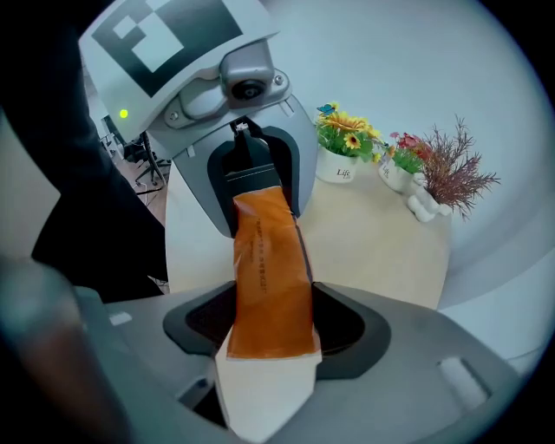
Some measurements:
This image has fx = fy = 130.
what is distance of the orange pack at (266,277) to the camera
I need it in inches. 4.2 inches.
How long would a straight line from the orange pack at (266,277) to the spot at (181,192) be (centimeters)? 29.4 centimeters.
